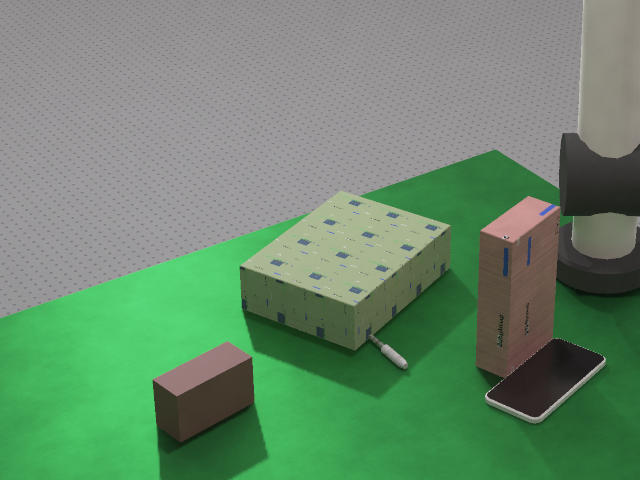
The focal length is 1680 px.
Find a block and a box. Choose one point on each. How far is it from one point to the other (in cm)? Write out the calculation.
Block: pixel (203, 391), depth ≈ 177.0 cm
Box: pixel (516, 285), depth ≈ 180.7 cm
Difference across the image ≈ 35.2 cm
Depth difference = 180.7 − 177.0 = 3.7 cm
Total distance = √(difference across the image² + depth difference²) = √(35.2² + 3.7²) = 35.4 cm
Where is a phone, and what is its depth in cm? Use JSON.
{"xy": [545, 380], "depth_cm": 184.3}
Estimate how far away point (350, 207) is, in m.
2.072
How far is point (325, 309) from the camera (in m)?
1.911
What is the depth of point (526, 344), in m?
1.872
